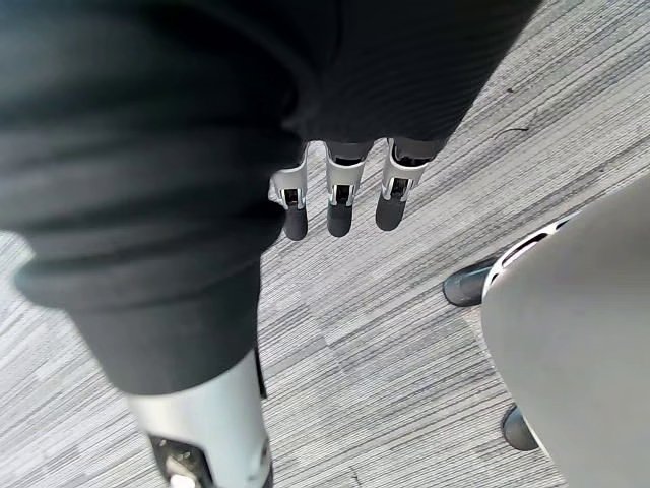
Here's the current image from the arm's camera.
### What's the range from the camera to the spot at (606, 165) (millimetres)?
489 millimetres

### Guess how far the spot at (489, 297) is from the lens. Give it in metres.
0.199 metres

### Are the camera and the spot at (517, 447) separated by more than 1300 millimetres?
No

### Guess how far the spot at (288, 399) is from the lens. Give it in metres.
0.662 metres

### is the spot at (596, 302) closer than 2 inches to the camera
No

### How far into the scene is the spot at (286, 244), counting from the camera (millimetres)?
665 millimetres

